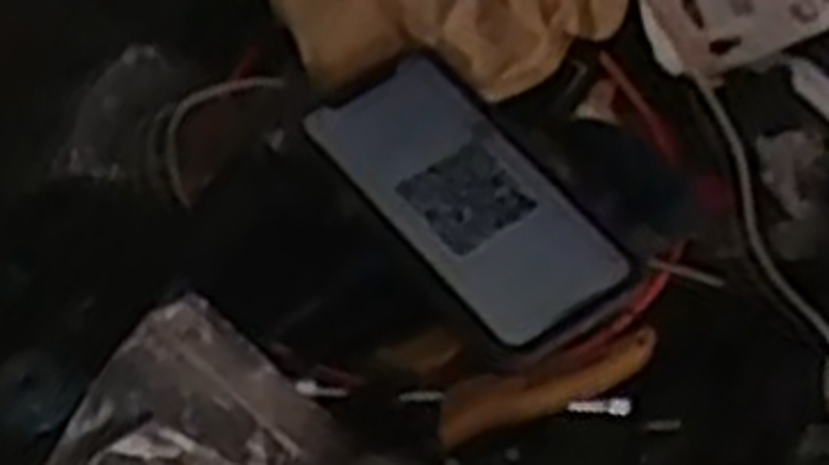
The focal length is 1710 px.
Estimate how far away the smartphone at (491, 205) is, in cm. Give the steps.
Opposite edges: (354, 89), (588, 327)
True size across the line of sight ≈ 13.3 cm
Size in pixels = √((588 − 354)² + (327 − 89)²) = 334 px
Depth = focal length × true size / size in pixels = 1710 × 13.3 / 334 = 68.1 cm
